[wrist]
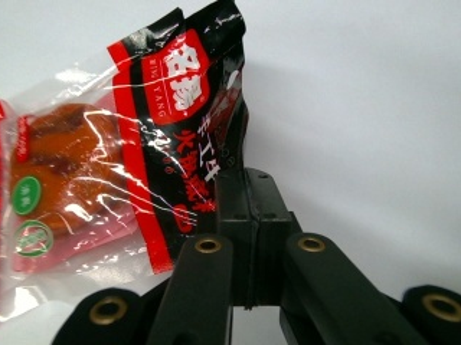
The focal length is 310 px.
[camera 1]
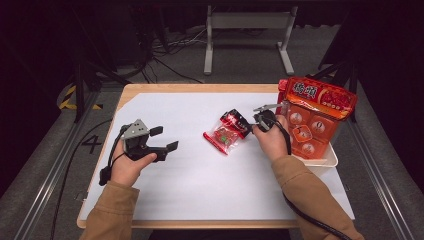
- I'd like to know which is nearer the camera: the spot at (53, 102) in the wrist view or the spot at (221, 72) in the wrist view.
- the spot at (221, 72) in the wrist view
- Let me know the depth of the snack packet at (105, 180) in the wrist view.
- 5.1 inches
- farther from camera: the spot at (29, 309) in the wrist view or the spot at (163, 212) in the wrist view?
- the spot at (29, 309) in the wrist view
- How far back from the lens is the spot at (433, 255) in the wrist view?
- 5.3 inches
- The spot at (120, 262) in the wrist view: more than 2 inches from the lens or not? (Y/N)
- Y
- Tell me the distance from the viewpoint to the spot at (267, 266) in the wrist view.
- 3.1 inches
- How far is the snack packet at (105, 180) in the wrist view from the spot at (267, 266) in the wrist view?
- 3.2 inches
